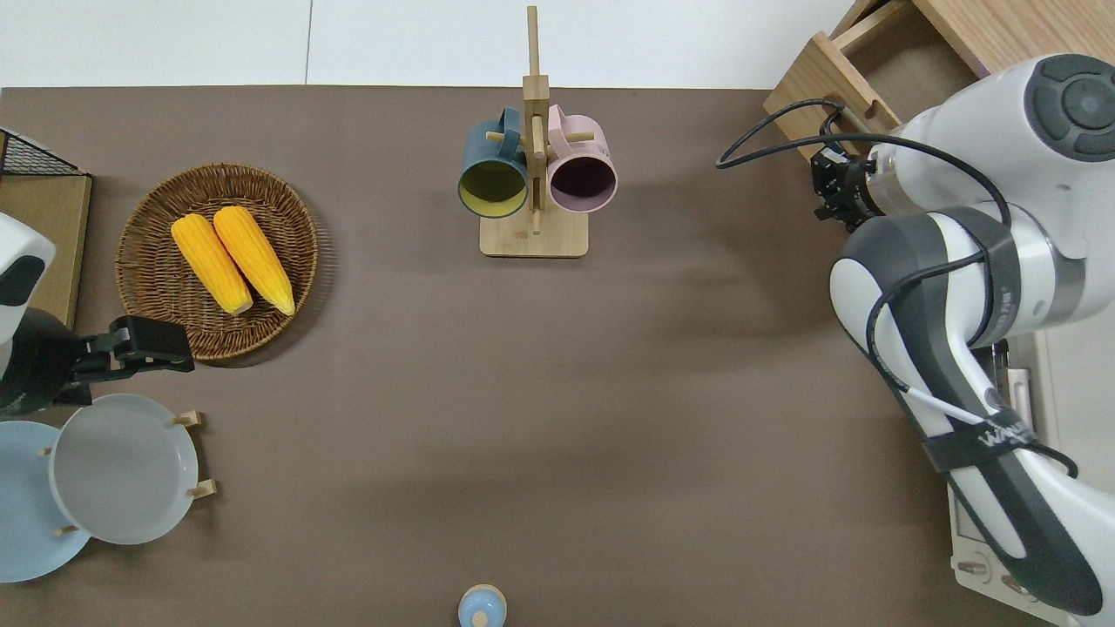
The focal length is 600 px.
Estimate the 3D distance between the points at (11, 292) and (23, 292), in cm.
0.7
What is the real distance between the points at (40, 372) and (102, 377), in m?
0.06
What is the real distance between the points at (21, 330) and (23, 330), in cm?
0.2
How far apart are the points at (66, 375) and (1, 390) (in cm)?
4.2
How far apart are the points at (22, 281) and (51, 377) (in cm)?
7.6
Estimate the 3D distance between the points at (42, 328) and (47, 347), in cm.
1.3
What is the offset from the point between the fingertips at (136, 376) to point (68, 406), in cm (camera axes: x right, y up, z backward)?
-3.9, -2.2, 2.4
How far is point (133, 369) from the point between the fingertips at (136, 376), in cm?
7.7
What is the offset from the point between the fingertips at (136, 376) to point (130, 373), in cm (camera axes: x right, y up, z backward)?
4.1, 1.0, 6.6
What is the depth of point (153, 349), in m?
0.44
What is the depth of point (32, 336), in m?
0.38
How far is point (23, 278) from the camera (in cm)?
34.8
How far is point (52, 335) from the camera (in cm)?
39.4
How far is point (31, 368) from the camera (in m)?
0.38
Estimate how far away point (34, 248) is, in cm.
34.8
